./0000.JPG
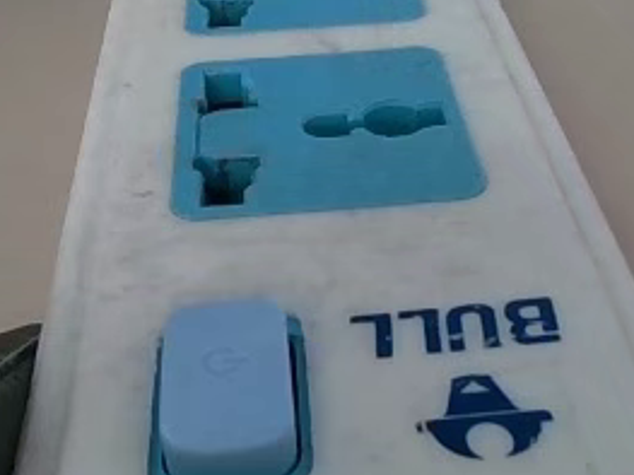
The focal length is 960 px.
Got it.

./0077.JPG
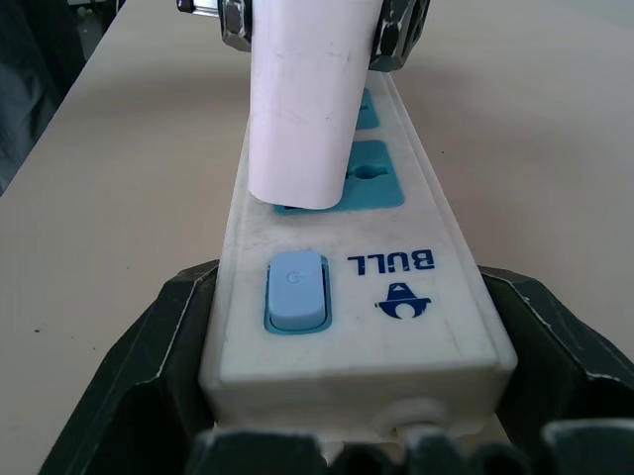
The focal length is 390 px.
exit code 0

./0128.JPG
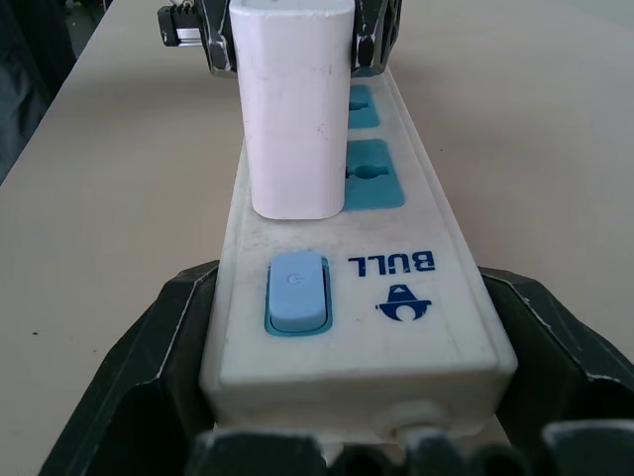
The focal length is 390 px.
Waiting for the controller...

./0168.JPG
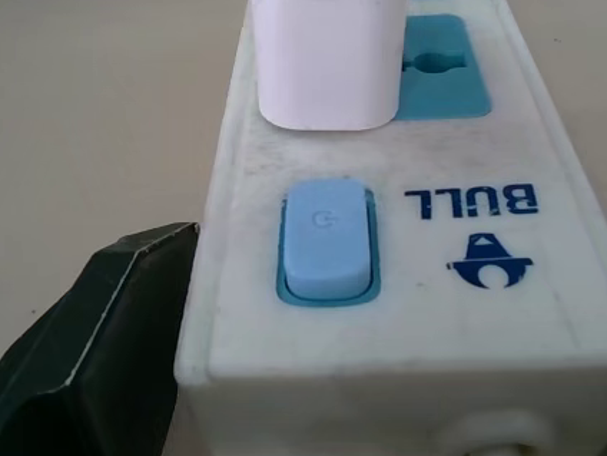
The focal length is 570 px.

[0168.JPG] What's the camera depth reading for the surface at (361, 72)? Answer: It's about 82 millimeters away.
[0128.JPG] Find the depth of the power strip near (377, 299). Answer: Roughly 78 millimeters from the viewpoint.
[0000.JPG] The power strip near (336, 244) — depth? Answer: About 90 millimeters.
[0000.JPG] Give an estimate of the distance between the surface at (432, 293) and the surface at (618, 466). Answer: It's about 22 millimeters.
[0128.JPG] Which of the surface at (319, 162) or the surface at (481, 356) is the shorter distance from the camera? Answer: The surface at (481, 356).
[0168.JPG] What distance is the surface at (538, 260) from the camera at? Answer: Depth: 72 millimeters.
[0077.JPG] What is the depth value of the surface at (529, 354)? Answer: 67 millimeters from the camera.
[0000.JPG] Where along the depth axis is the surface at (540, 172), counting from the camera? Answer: Depth: 100 millimeters.
